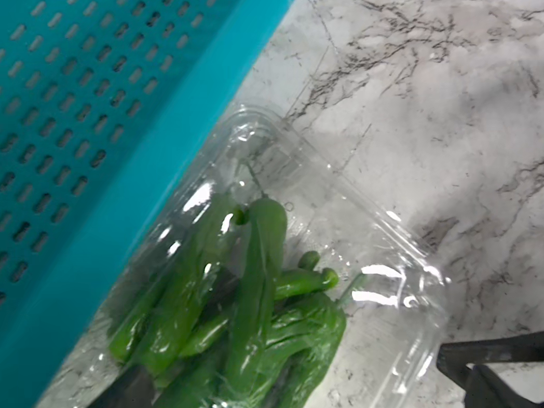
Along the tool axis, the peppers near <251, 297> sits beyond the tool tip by 0.05 m.
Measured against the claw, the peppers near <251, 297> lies left.
